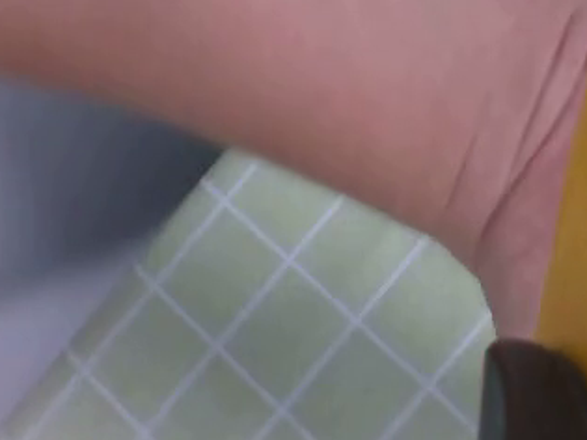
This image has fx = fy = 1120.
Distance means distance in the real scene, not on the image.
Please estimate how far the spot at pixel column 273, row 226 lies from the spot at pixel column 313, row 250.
0.9 inches
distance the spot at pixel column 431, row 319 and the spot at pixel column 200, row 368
4.2 inches
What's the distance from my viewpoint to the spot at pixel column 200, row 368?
19.6 inches
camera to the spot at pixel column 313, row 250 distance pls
19.1 inches
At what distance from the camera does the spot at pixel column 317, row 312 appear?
19.0 inches
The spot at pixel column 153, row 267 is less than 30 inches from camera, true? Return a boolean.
True
